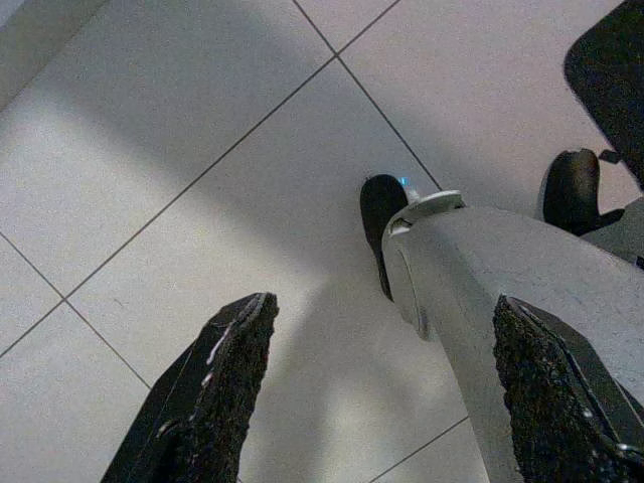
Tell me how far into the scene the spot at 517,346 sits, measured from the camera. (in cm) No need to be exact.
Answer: around 10 centimetres
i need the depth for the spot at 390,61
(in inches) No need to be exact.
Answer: around 23 inches
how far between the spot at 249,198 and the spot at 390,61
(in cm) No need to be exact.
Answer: around 28 centimetres
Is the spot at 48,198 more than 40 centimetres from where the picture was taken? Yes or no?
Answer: yes
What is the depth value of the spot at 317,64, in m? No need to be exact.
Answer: around 0.58 metres
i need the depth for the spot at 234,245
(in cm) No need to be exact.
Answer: around 63 centimetres
